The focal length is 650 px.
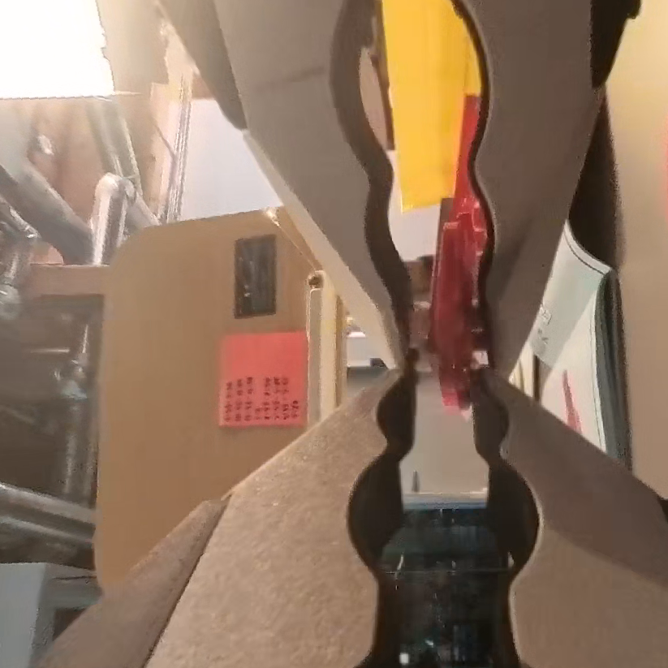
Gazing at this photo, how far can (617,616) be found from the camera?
6.8 centimetres

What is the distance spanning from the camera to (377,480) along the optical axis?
0.323ft

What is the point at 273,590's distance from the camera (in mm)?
79

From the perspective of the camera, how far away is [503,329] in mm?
139
